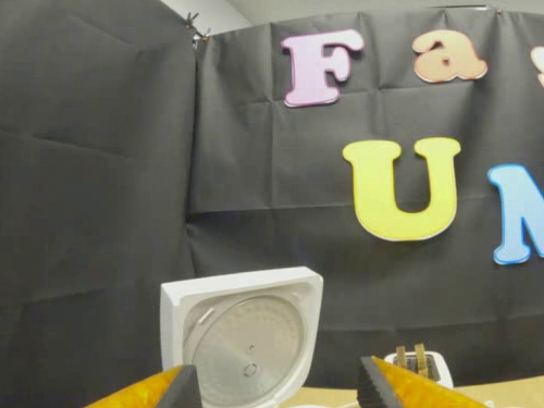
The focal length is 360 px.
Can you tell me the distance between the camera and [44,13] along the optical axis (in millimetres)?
635

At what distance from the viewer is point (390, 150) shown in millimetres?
985

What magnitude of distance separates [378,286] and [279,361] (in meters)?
0.512

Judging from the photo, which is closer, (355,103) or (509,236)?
(509,236)

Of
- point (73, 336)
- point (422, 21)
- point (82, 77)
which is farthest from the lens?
point (422, 21)

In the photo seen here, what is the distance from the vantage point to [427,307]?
857 mm

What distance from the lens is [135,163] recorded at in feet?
3.212

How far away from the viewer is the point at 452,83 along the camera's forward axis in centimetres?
95.4

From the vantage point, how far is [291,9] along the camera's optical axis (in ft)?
9.066

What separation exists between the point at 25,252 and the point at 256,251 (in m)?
0.668

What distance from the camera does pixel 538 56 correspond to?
83.5 centimetres

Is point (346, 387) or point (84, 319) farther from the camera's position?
point (346, 387)

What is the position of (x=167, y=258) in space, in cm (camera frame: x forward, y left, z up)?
(105.1, 33.3, -19.4)

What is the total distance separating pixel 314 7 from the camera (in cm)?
268.2

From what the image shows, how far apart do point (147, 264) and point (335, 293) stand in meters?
0.561

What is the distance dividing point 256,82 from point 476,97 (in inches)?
30.57

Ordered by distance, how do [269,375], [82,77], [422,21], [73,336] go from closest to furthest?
1. [269,375]
2. [73,336]
3. [82,77]
4. [422,21]

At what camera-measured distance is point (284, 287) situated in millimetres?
477

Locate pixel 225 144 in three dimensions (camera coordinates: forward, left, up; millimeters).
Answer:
(1199, 163, 240)

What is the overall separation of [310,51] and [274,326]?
1.108m

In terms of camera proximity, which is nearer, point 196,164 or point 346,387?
point 346,387

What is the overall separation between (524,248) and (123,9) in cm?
152.4

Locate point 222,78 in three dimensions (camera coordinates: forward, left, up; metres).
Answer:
(1.277, 0.195, 0.560)
